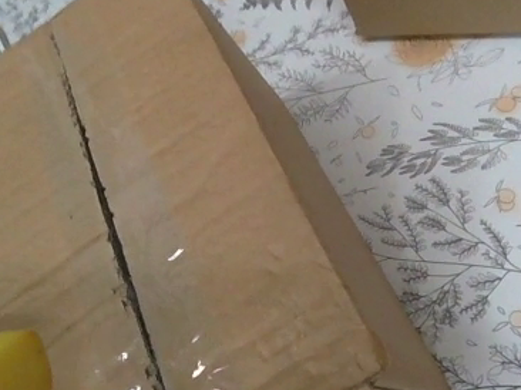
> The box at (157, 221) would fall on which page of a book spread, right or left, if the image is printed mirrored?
right
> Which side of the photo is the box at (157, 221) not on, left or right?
right
